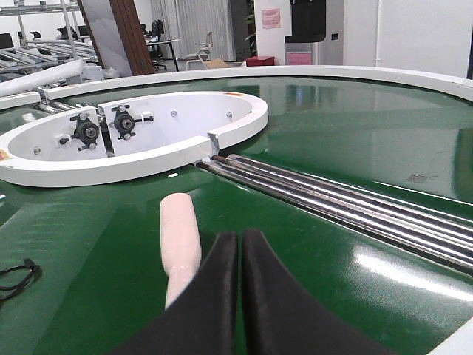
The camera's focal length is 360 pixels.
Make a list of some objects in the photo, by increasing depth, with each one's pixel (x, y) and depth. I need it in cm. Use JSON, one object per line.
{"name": "pink cylindrical object", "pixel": [181, 252], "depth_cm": 32.6}
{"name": "metal rod", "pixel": [451, 253], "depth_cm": 38.6}
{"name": "black cable", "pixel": [34, 269], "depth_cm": 41.4}
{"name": "black round knob", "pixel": [124, 123], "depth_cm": 111.2}
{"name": "white curved plastic frame", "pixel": [185, 129], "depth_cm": 116.9}

